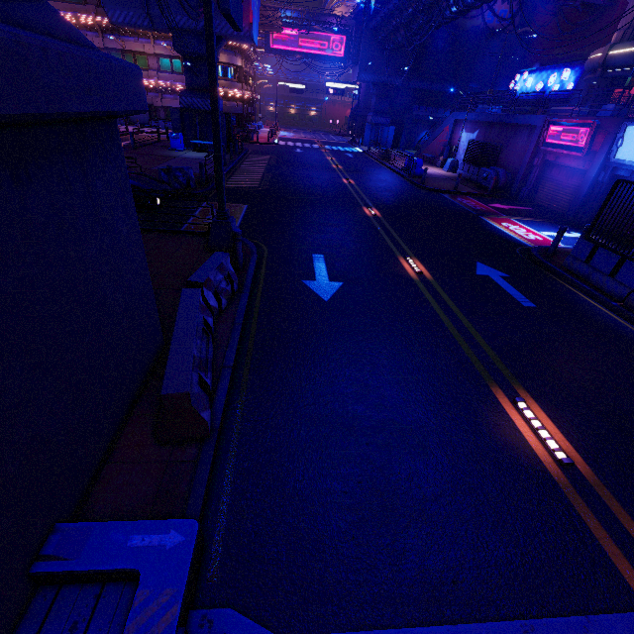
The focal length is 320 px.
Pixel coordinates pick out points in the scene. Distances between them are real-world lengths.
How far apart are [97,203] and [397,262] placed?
27.9 ft

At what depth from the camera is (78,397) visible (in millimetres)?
3242

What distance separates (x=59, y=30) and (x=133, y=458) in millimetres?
4404

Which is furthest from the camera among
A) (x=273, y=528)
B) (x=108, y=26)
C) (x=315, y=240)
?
(x=108, y=26)

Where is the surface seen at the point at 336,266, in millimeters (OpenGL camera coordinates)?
(580, 1503, -9523)

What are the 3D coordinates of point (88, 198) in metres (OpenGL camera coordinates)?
(-2.36, 1.22, -3.27)

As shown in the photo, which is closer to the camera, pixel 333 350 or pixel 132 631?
pixel 132 631

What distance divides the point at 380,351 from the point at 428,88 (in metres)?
49.6

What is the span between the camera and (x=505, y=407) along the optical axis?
5.36 metres

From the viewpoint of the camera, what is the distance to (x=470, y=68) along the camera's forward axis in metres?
40.1

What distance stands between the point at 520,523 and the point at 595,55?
3176 cm

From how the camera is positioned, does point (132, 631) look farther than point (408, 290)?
No

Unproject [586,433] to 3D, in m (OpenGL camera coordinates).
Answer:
(4.30, -1.85, -5.05)

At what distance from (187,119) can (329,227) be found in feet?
64.8

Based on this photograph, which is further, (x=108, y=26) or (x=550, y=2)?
(x=108, y=26)

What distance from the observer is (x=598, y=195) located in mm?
16219

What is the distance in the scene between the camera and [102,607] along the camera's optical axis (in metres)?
2.70

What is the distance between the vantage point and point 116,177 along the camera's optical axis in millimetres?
3789

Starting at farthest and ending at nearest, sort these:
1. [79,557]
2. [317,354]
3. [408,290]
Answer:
[408,290], [317,354], [79,557]

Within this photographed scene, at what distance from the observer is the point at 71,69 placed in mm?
2539

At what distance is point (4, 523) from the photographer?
2.41 m

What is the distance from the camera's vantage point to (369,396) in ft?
17.3

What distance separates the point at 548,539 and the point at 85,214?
6227 mm
